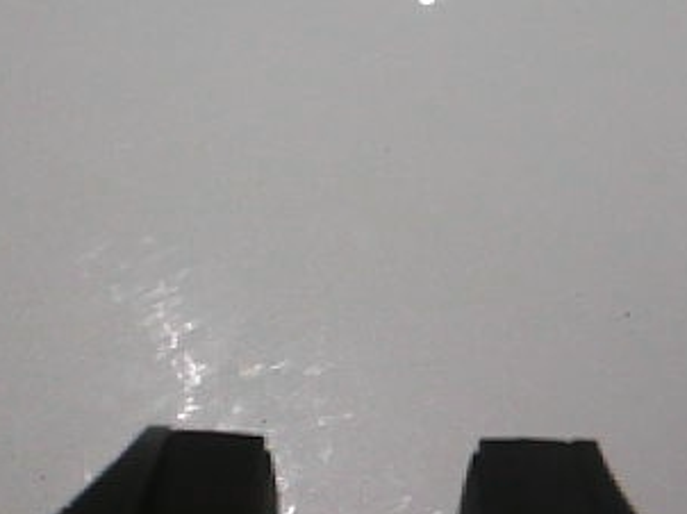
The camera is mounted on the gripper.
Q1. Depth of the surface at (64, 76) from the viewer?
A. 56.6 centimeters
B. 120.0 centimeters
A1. A

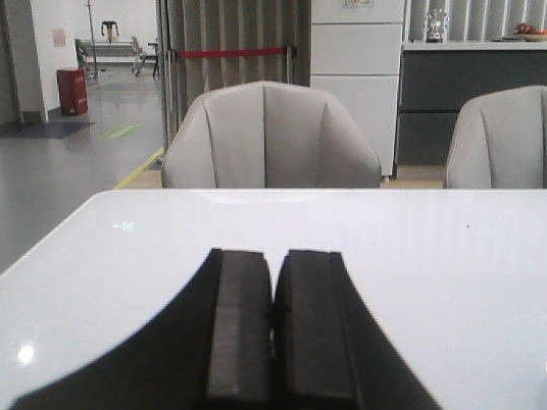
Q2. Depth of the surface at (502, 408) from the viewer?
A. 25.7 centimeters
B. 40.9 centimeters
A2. B

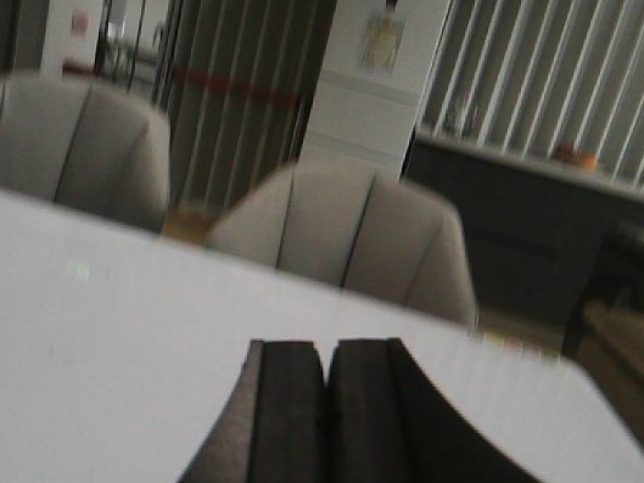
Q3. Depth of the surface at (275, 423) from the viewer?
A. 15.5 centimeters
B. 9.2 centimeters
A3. B

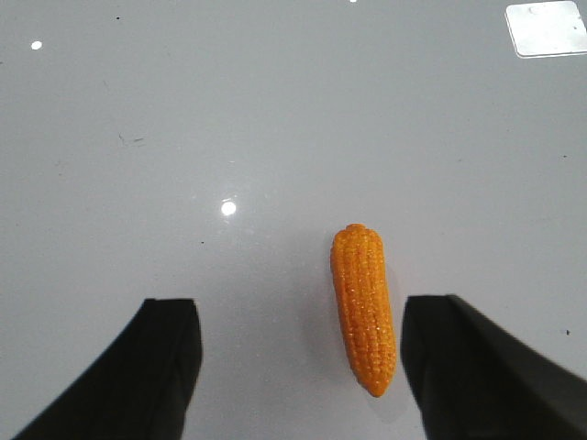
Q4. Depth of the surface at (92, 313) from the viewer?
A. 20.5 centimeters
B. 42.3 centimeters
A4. B

